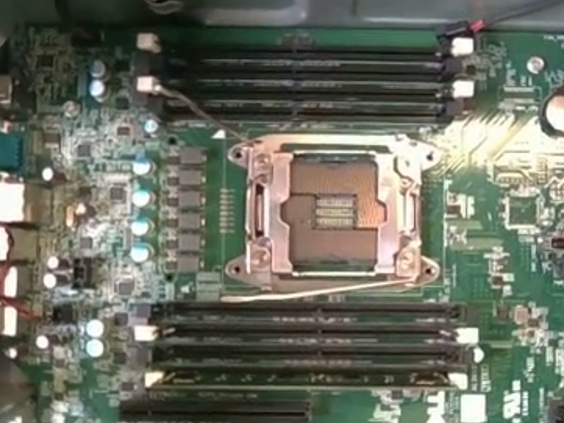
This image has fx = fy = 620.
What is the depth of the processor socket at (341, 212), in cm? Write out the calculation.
Actual size ≈ 8.3 cm
Opposite edges: (246, 212), (419, 212)
Apparent size = 419 - 246 = 173 px
Distance = focal length * actual size / apparent size = 620 * 8.3 / 173 = 29.7 cm
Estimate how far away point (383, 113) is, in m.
0.30
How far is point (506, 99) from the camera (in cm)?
30.3
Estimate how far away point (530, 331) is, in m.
0.30
